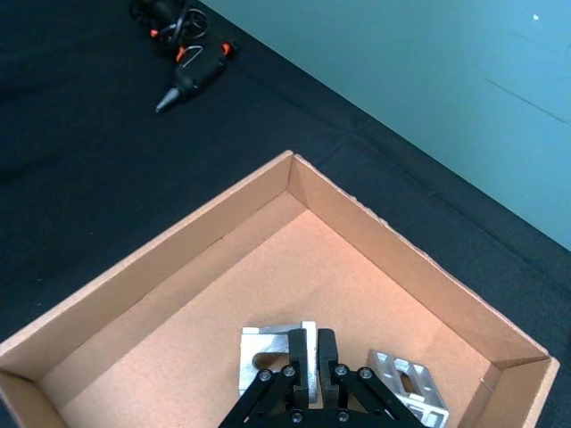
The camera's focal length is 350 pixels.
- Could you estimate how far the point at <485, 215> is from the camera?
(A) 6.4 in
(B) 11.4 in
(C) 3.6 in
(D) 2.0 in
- B
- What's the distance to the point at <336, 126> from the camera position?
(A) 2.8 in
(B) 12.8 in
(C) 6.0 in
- B
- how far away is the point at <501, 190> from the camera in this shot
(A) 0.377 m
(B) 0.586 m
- B
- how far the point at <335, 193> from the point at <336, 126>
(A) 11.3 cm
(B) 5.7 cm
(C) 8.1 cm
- A
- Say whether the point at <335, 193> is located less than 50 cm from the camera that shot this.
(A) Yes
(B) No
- A
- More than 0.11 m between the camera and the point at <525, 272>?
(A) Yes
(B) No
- A
